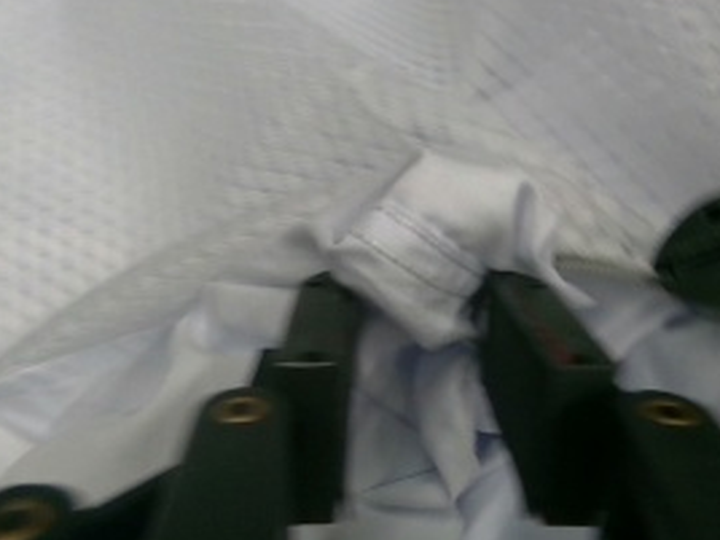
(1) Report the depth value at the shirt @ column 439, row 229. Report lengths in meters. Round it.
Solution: 0.10 meters
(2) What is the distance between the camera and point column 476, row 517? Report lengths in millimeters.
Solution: 137 millimeters
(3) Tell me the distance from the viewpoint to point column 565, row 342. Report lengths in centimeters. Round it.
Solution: 8 centimeters
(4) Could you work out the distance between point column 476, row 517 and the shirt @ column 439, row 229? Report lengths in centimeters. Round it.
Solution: 8 centimeters
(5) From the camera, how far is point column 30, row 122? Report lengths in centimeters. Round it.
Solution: 20 centimeters
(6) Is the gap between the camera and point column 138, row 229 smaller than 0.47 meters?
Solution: Yes
